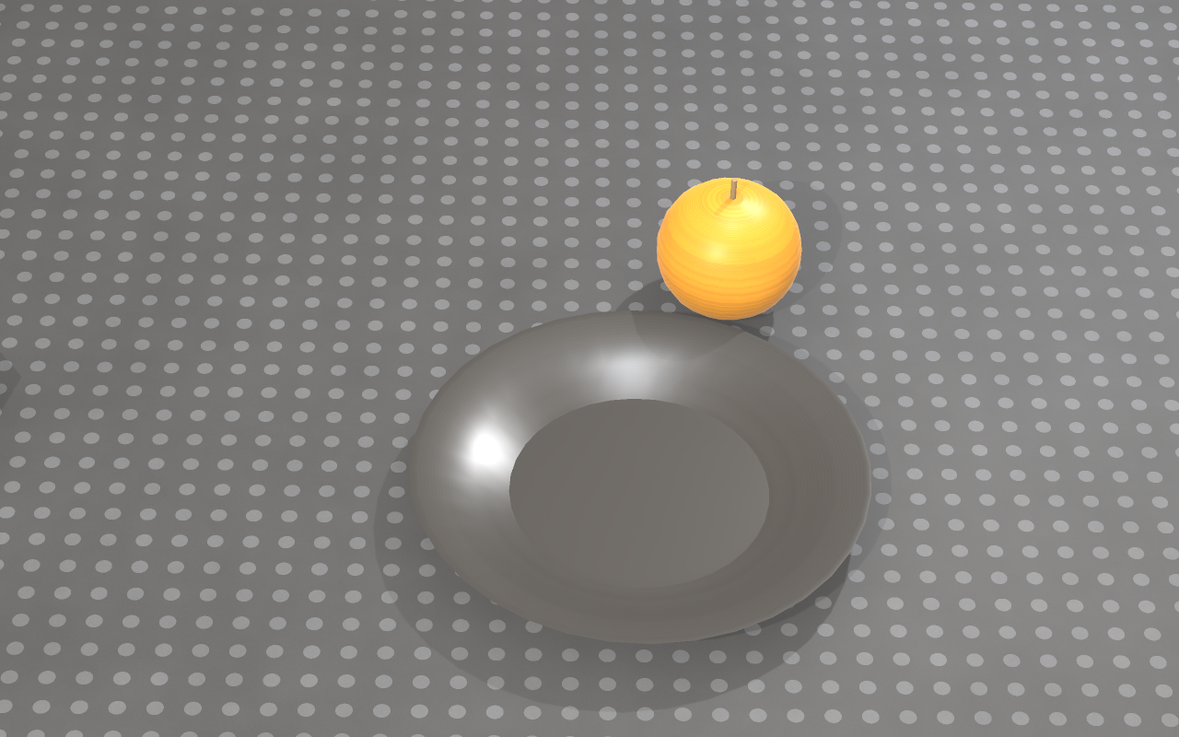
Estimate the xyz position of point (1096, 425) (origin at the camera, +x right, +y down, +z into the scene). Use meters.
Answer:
(0.214, 0.024, 1.122)

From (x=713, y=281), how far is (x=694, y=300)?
0.02 metres

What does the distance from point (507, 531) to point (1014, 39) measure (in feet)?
1.38

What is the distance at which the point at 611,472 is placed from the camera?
1090 mm

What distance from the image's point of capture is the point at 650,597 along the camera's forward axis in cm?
103.7

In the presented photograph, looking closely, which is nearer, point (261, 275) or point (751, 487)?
point (751, 487)

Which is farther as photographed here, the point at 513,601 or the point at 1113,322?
the point at 1113,322

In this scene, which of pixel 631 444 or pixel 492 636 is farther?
pixel 631 444

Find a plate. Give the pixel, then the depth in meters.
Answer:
[640,476], 1.088 meters

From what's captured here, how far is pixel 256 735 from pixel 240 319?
23.0 cm

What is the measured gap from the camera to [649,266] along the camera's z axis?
118.8cm

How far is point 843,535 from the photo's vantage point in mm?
1050

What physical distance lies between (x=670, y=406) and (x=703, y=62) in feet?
0.80

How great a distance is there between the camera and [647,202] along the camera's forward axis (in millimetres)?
1220

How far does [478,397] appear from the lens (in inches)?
43.53

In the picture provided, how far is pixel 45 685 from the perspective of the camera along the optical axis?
3.306 ft

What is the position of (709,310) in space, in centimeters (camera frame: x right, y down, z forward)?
(5.2, -2.5, 114.1)

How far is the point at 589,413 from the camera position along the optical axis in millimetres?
1114
